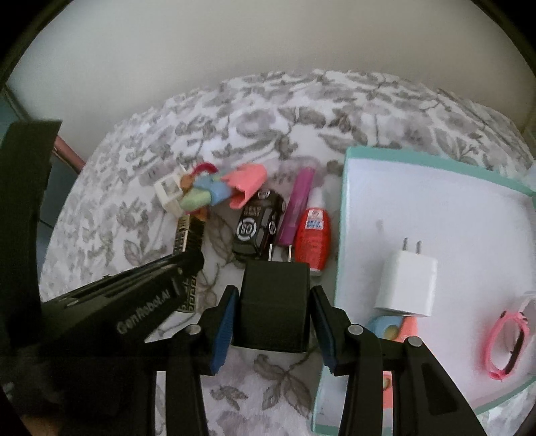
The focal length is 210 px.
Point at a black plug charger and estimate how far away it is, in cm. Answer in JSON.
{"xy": [272, 315], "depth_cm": 10.2}
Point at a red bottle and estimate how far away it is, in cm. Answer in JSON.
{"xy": [313, 236], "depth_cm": 15.8}
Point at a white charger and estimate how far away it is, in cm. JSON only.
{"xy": [410, 274], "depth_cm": 11.6}
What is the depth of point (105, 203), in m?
0.31
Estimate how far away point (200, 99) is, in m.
0.36
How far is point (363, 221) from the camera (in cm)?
16.8
